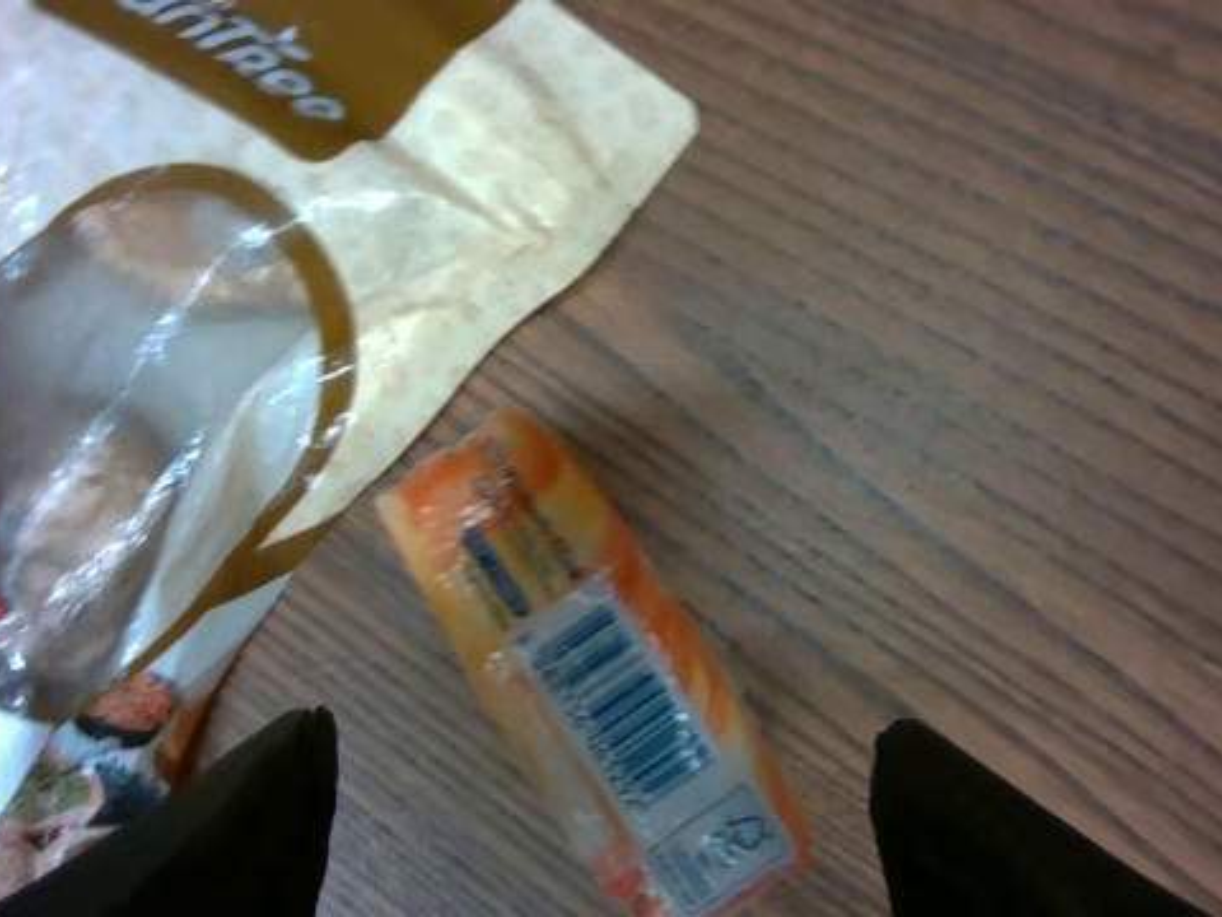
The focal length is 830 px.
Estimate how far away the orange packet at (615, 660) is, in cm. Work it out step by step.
Physical size ~ 2.9 cm
Edges: (504, 731), (687, 616)
Size in pixels = sqrt((687 - 504)**2 + (731 - 616)**2) = 216 px
Distance = focal length * physical size / size in pixels = 830 * 2.9 / 216 = 11.1 cm
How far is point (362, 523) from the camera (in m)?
0.166
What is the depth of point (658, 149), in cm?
16.6
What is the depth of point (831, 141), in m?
0.167
